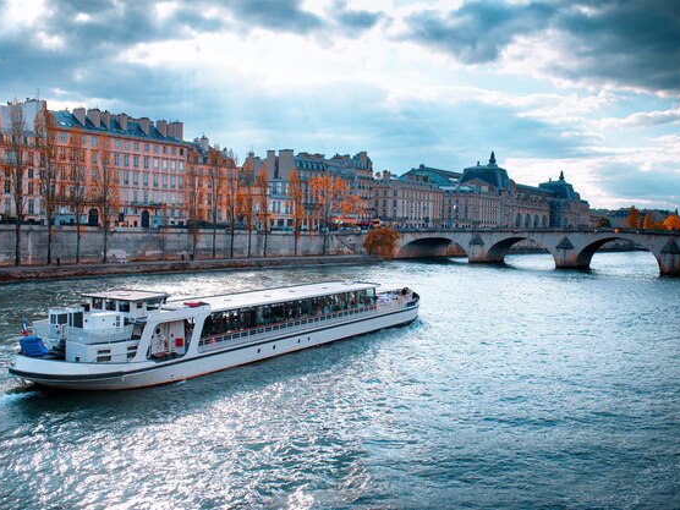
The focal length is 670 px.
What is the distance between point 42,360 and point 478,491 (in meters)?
15.8

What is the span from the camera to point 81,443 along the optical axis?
799 inches

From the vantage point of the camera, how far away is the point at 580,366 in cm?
3282

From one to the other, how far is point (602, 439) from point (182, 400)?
14.8m

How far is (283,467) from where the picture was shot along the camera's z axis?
63.4 ft

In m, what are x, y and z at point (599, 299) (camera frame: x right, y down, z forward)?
(22.42, 3.80, 58.47)

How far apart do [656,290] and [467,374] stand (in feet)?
141

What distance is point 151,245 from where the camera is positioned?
242 ft

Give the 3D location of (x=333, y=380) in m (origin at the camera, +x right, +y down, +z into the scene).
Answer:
(-0.29, 5.34, 28.59)

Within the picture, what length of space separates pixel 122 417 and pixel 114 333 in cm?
447

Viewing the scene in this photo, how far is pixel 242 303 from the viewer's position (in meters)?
31.9

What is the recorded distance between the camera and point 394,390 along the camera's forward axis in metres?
27.3

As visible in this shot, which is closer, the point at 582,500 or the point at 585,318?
the point at 582,500

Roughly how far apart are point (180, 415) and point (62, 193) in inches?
1910

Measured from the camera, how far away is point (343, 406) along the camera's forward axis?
81.7ft

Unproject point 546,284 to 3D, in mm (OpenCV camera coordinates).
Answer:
(21698, 3096, 71303)

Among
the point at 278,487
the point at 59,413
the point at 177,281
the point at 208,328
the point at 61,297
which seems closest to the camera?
the point at 278,487

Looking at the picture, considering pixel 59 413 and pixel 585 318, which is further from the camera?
pixel 585 318

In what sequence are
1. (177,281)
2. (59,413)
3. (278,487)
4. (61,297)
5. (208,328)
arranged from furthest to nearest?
1. (177,281)
2. (61,297)
3. (208,328)
4. (59,413)
5. (278,487)

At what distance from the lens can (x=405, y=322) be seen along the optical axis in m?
43.0

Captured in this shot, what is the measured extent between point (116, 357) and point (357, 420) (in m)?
9.51

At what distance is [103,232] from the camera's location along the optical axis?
222 feet
